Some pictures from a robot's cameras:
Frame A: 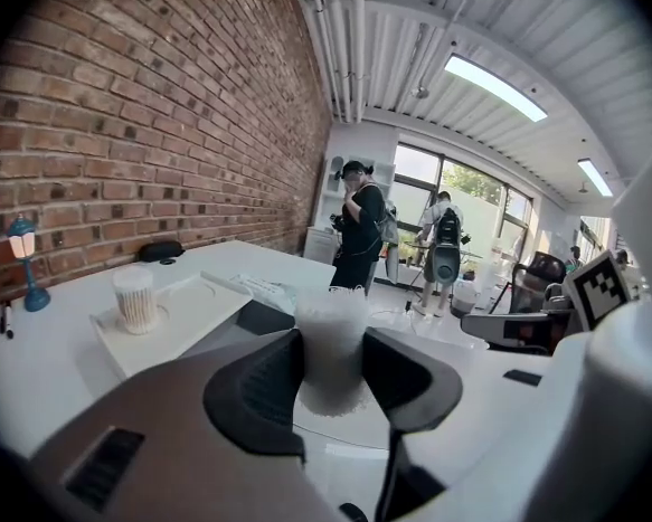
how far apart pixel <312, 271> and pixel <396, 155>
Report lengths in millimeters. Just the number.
2903

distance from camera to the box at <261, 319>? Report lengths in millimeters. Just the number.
312

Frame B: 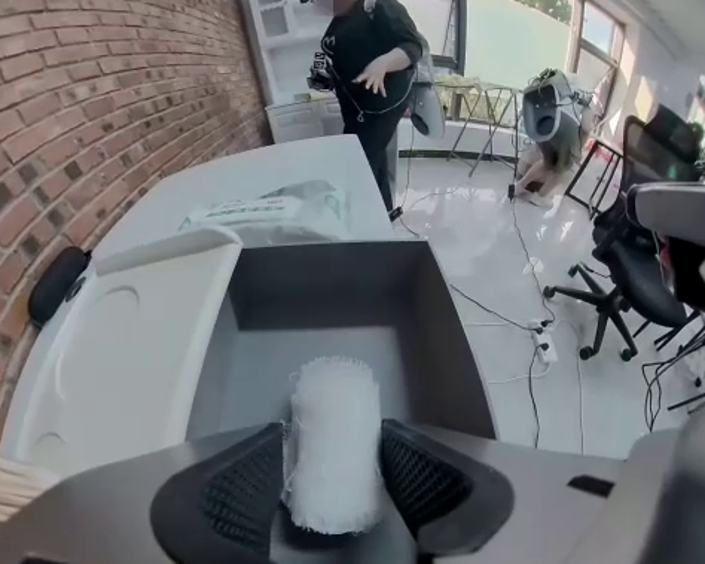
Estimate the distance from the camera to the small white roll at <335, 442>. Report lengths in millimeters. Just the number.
73

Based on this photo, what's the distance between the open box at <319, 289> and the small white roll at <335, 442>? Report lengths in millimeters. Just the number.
100

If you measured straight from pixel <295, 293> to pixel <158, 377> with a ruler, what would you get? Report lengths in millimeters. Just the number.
99

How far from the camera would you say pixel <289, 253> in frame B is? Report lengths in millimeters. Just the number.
139

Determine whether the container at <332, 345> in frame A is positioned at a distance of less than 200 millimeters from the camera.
Yes.

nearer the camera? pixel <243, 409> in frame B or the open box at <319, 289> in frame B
pixel <243, 409> in frame B

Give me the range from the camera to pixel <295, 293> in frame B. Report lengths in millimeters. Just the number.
153

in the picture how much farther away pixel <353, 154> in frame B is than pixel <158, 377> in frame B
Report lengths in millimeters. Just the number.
378

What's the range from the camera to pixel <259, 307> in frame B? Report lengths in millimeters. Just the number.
154

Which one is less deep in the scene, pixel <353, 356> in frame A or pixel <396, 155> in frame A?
pixel <353, 356> in frame A

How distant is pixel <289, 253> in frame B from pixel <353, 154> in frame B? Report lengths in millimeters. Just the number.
396

